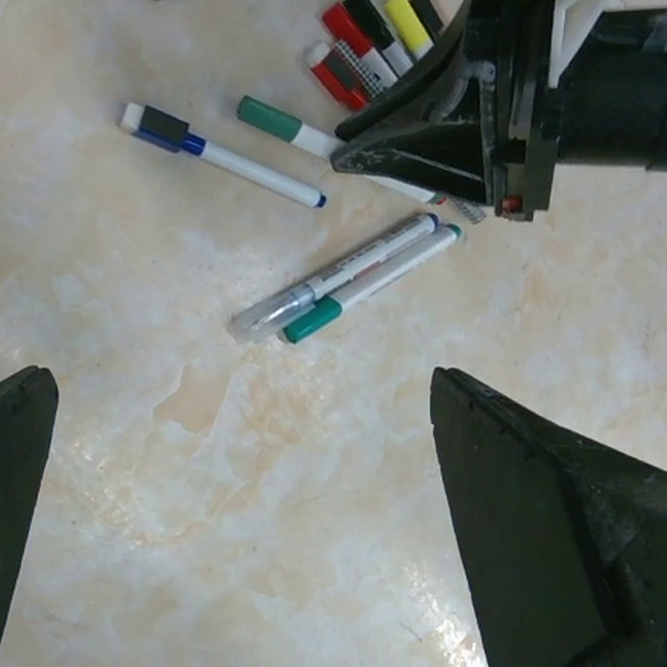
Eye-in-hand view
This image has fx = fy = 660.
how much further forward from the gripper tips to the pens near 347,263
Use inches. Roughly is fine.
6 in from the fingertips.
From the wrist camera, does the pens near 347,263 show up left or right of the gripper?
right
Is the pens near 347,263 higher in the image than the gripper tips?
Yes.
